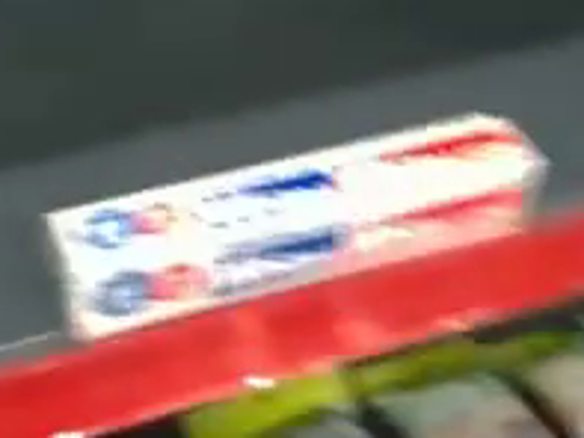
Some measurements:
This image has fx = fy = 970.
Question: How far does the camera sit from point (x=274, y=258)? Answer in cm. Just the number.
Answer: 41.4

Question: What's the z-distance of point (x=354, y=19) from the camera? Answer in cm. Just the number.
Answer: 63.0

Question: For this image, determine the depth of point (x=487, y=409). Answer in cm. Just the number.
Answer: 89.0

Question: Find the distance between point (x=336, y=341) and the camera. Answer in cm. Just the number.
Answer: 44.8

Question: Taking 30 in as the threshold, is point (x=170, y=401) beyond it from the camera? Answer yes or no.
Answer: no

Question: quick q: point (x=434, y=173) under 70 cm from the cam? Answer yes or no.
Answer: yes

